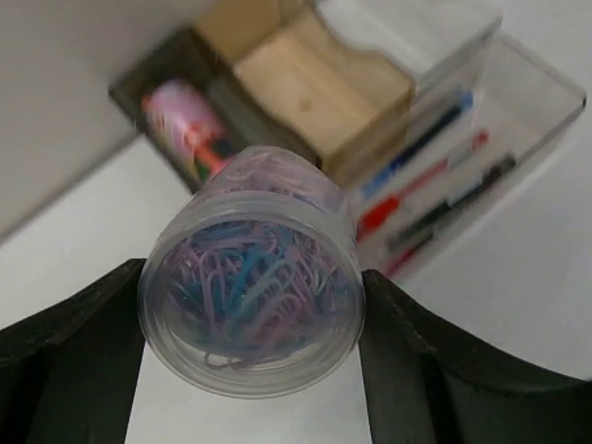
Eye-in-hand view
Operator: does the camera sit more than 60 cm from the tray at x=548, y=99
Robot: No
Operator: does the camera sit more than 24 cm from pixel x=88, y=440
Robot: No
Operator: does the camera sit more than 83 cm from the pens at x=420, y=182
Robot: No
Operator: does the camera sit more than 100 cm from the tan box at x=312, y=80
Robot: No
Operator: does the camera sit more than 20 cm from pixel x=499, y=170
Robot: Yes
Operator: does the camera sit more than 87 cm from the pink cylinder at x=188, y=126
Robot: No
